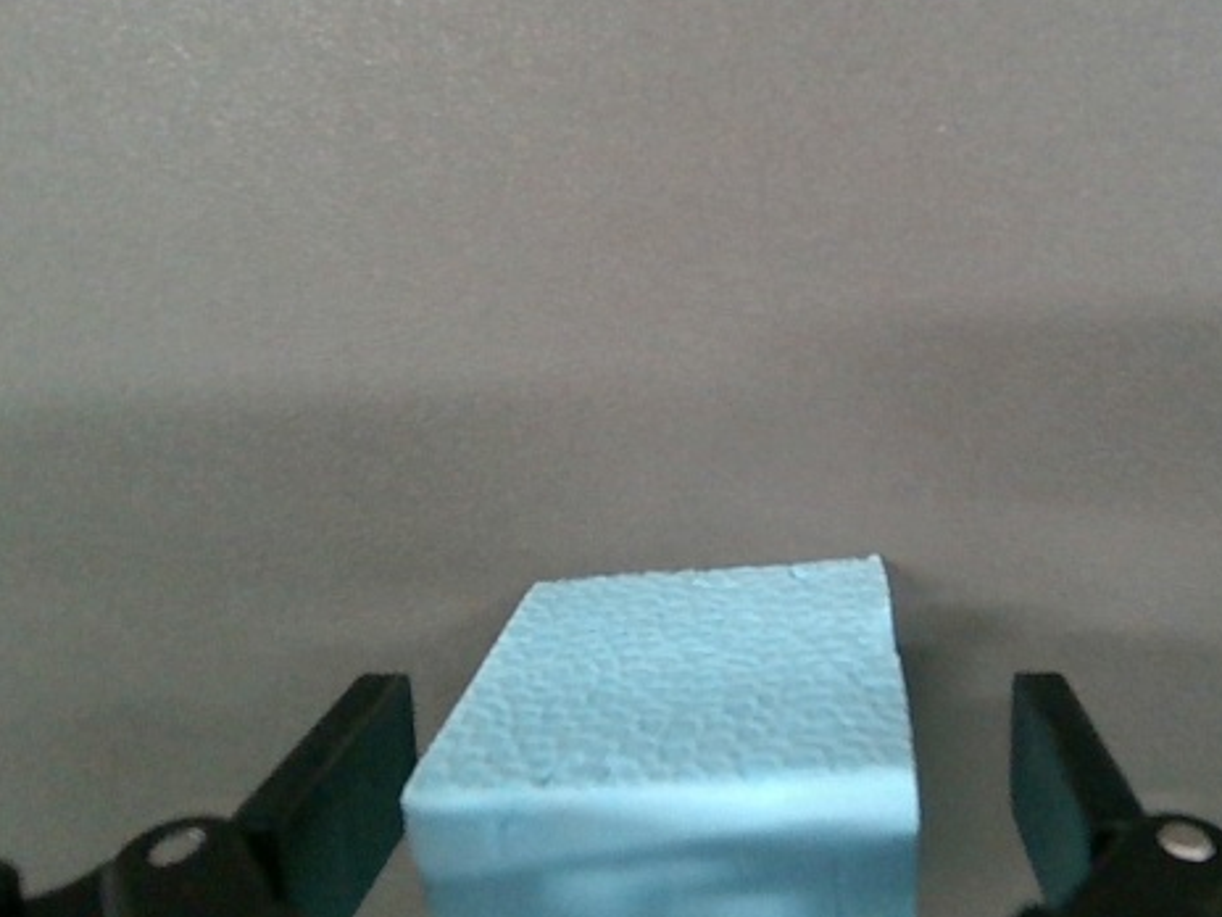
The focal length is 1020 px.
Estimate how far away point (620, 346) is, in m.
0.159
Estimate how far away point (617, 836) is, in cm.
10.7
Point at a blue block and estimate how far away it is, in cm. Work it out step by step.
Location: (667, 781)
Opposite edges: (420, 766), (912, 766)
Size in pixels = 912 - 420 = 492 px
Physical size ≈ 5.4 cm
Depth = focal length × physical size / size in pixels = 1020 × 5.4 / 492 = 11.2 cm
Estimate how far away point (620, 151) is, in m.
0.153
